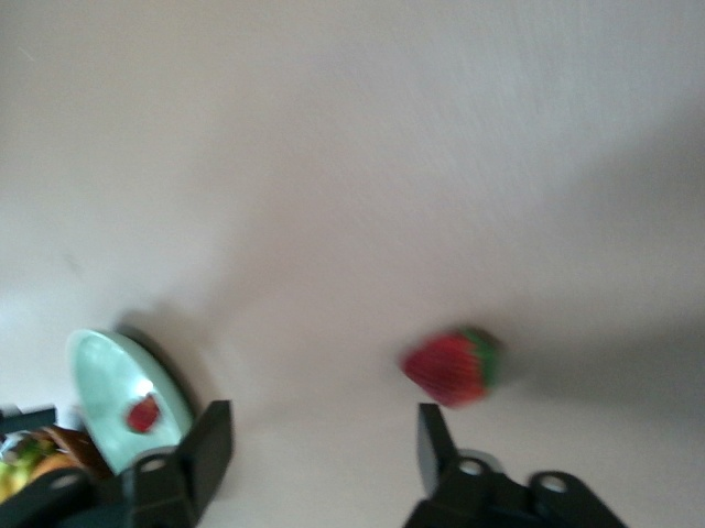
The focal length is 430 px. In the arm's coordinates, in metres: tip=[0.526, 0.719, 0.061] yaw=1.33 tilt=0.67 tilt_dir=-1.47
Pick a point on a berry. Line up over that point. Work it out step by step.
Berry: at (451, 366)
Where the gripper would land: (410, 349)
Error right in the picture ≈ 0.026 m
Error up in the picture ≈ 0.005 m (measured in the arm's xy plane; from this camera angle, the point appears below the landing spot)
Picture right, in the arm's axes = (cos(yaw), sin(yaw)) = (cos(1.33), sin(1.33)) = (0.238, 0.971)
Picture up, in the arm's axes = (-sin(yaw), cos(yaw)) = (-0.971, 0.238)
Move = error right × picture right + error up × picture up = 0.026 × (0.238, 0.971) + 0.005 × (-0.971, 0.238) = (0.001, 0.026) m
Target = tip + move = (0.526, 0.719) + (0.001, 0.026) = (0.527, 0.745) m
Distance to move = √(0.001² + 0.026²) = 0.026 m
Lined up before the move (within 0.02 m)? 0.026 ≥ 0.02, so no
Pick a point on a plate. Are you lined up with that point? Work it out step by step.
Plate: at (105, 381)
Where the gripper would land: (410, 349)
Error right in the picture ≈ -0.360 m
Error up in the picture ≈ -0.151 m
Picture right, in the arm's axes = (cos(yaw), sin(yaw)) = (cos(1.33), sin(1.33)) = (0.238, 0.971)
Picture up, in the arm's axes = (-sin(yaw), cos(yaw)) = (-0.971, 0.238)
Move = error right × picture right + error up × picture up = -0.360 × (0.238, 0.971) + (-0.151) × (-0.971, 0.238) = (0.061, -0.385) m
Target = tip + move = (0.526, 0.719) + (0.061, -0.385) = (0.587, 0.334) m
Distance to move = √(0.061² + (-0.385)²) = 0.390 m
Lined up (within 0.02 m)? 0.390 ≥ 0.02, so no
